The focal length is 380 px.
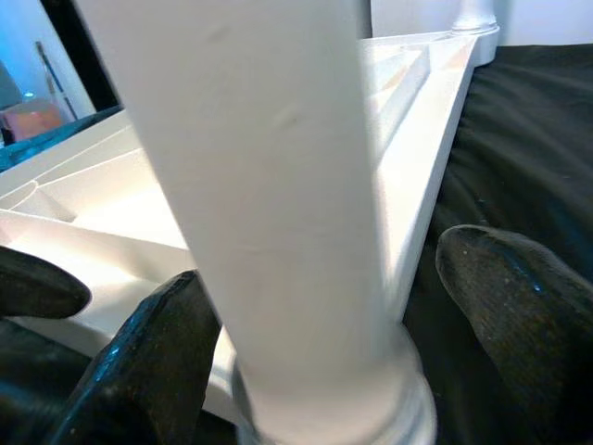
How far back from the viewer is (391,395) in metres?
0.085

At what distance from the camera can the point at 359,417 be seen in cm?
8.0

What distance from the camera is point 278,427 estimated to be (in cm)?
8.3

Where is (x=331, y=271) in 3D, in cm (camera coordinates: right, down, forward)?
(0.6, 0.9, 6.7)

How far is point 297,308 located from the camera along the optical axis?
68 millimetres

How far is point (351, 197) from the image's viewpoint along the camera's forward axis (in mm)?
65

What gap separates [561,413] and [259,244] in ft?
0.182

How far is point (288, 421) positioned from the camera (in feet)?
0.271

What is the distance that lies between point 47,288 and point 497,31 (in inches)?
20.51

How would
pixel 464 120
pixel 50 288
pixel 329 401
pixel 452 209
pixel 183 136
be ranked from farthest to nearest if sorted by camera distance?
1. pixel 464 120
2. pixel 452 209
3. pixel 50 288
4. pixel 329 401
5. pixel 183 136

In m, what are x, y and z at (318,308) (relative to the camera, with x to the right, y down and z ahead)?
(0.004, 0.017, 0.069)

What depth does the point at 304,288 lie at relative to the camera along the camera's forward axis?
2.62 inches

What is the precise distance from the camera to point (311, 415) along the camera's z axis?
80mm

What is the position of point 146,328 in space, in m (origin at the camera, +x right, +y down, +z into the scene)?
(-0.027, 0.020, 0.067)

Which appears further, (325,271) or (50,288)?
(50,288)

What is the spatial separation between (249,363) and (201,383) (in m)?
0.011

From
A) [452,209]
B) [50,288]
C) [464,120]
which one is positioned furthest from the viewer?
[464,120]

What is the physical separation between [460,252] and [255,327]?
0.051 meters

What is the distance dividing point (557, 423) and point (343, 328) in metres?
0.037

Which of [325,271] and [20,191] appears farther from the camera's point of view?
[20,191]

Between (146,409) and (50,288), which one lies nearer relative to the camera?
(146,409)

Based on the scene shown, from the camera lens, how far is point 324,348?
73 mm
